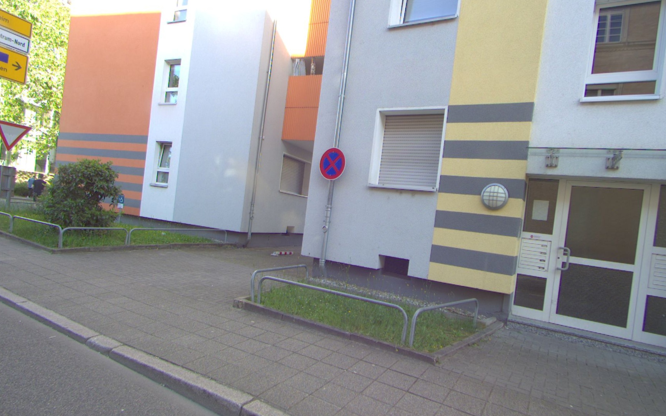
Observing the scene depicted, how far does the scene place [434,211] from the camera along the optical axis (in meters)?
6.31

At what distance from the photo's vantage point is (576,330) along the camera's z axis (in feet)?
17.9

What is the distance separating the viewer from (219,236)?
12.4 meters

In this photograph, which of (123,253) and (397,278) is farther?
(123,253)

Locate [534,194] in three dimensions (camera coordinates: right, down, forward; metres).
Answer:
(3.17, -0.21, 6.00)

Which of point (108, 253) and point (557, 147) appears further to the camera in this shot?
point (108, 253)

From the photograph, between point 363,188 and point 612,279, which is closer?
point 612,279

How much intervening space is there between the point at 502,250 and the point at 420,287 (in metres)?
1.45

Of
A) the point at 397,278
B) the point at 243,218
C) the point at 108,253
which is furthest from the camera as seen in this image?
the point at 243,218

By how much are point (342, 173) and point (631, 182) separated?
4.37 m

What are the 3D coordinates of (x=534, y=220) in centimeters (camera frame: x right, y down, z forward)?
(316, 19, 598)

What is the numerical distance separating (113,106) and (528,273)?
49.7ft

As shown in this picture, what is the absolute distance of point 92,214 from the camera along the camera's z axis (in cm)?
919

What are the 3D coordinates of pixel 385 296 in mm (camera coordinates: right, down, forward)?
(912, 1476, 6553)

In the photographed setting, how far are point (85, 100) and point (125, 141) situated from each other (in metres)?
2.99

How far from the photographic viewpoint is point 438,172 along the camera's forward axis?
664 centimetres

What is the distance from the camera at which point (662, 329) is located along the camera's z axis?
200 inches

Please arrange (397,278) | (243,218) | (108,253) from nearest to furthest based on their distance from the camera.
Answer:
(397,278) → (108,253) → (243,218)

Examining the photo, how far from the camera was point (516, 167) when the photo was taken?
18.9 ft

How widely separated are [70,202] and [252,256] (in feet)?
14.7

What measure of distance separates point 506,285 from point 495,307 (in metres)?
0.44

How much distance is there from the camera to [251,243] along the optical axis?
41.5ft

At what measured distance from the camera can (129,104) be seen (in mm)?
14433
